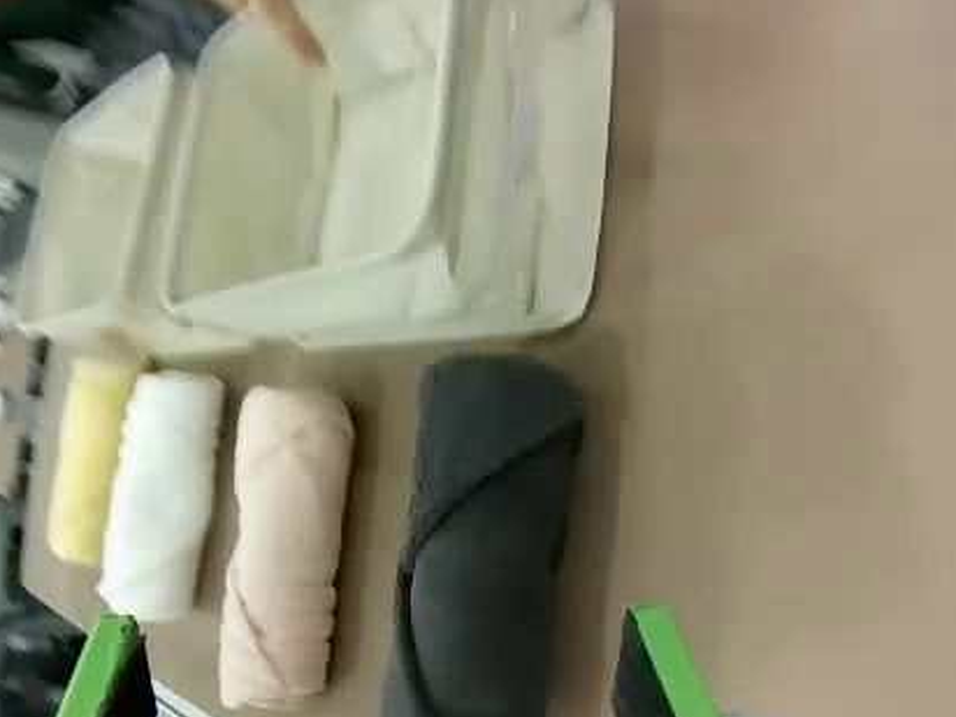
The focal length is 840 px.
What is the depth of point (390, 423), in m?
0.552
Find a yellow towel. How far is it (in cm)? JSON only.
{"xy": [100, 388], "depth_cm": 80.8}
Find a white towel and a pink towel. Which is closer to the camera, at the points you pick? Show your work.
White towel: at (168, 458), depth ≈ 67.0 cm
Pink towel: at (295, 435), depth ≈ 53.5 cm
Depths: 53.5 < 67.0
Closer: pink towel
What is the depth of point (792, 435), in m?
0.350
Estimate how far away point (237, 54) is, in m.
0.583
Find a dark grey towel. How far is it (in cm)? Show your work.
Pixel: (502, 418)
Edge pixels: (403, 558), (555, 577)
Apparent size = √((555 − 403)² + (577 − 558)²) = 153 px
True size ≈ 7.7 cm
Distance = focal length × true size ÷ apparent size = 840 × 7.7 ÷ 153 = 42.3 cm
